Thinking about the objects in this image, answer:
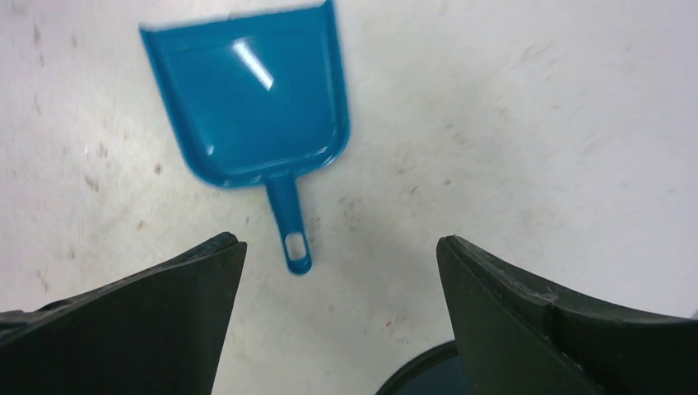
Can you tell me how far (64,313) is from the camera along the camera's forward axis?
0.066 metres

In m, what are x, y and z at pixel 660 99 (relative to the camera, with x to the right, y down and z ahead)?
(0.284, -0.089, 0.320)

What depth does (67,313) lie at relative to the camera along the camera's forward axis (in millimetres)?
67

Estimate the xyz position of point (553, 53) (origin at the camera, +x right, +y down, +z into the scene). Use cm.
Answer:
(17.1, -11.9, 29.2)

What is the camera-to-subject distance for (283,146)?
10.40 inches

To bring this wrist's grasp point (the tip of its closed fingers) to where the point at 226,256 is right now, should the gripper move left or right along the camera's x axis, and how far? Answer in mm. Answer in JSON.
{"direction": "left", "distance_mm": 39}

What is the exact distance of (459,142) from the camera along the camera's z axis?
29.1 cm

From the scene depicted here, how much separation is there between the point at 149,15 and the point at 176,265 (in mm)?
209

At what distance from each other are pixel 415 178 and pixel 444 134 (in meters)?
0.042

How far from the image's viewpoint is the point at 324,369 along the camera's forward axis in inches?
12.06

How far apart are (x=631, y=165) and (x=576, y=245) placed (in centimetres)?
8.9

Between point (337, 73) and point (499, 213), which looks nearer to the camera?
point (337, 73)

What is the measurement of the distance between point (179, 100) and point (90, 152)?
0.229 ft

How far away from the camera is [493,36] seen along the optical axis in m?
0.280

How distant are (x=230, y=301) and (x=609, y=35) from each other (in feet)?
1.178

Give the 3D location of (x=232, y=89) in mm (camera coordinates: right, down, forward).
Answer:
(-80, -76, 251)

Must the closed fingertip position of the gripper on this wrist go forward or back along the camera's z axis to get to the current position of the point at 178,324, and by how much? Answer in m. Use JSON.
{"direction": "back", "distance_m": 0.059}

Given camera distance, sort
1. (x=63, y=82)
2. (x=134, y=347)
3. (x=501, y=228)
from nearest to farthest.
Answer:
(x=134, y=347), (x=63, y=82), (x=501, y=228)

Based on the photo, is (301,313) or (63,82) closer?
(63,82)

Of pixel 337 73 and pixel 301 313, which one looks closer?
pixel 337 73

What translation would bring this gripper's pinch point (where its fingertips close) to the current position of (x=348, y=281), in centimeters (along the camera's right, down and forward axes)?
(0.5, 5.2, 14.6)

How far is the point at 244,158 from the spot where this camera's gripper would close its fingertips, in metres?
0.140

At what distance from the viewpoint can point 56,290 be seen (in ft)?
0.836

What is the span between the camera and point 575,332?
6.1 centimetres

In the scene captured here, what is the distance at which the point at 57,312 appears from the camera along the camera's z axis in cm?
6.9

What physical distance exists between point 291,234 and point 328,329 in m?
0.090

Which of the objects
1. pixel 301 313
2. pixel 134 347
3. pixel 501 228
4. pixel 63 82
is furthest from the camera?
pixel 501 228
